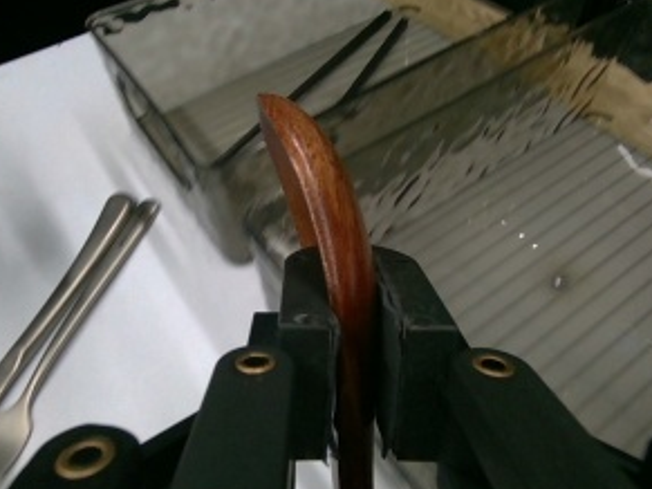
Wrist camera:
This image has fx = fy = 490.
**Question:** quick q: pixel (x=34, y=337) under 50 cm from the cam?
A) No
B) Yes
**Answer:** B)

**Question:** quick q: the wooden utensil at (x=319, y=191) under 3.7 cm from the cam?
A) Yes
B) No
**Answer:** B)

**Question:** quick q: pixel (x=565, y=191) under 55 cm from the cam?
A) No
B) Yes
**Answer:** B)

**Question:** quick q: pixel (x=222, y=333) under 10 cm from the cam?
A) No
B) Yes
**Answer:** A)

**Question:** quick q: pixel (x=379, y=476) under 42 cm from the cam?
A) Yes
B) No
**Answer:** A)

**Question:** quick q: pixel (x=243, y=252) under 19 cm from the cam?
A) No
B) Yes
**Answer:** A)

